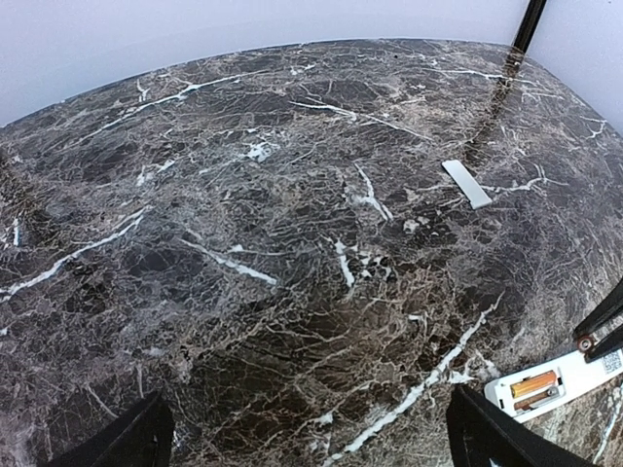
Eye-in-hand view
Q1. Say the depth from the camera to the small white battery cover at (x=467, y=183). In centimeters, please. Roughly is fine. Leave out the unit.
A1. 31

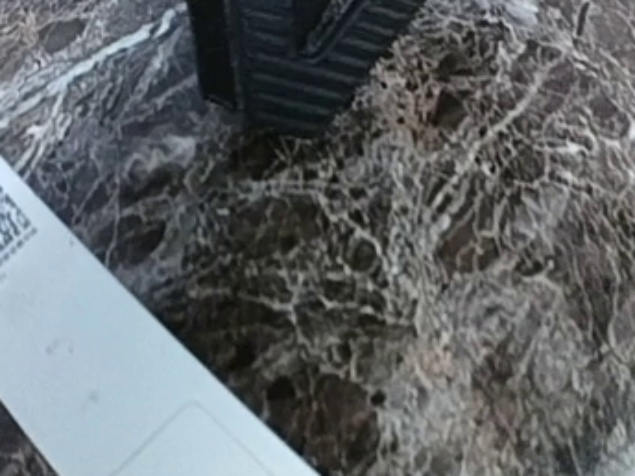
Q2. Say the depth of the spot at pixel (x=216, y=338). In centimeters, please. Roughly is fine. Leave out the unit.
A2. 14

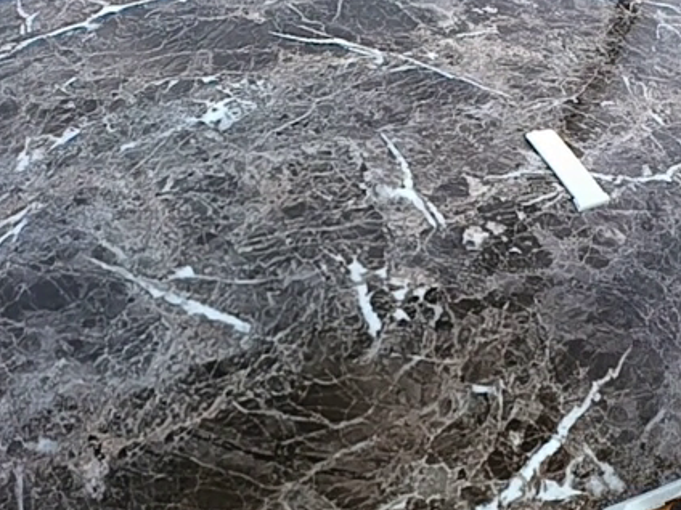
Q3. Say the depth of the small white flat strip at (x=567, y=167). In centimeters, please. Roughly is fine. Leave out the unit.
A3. 32

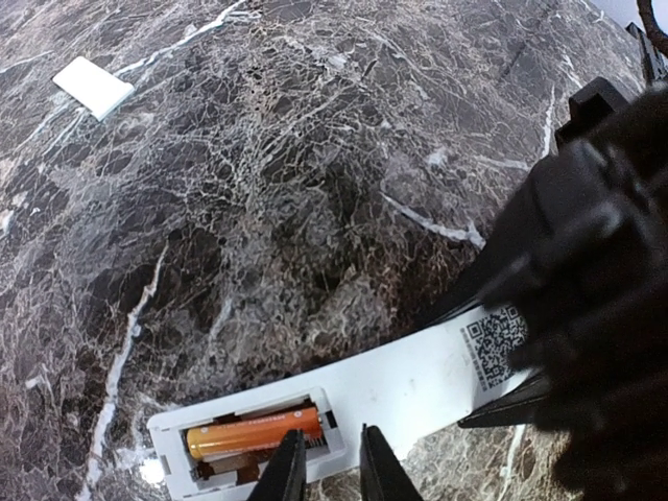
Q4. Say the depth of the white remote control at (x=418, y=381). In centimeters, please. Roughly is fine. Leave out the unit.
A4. 11

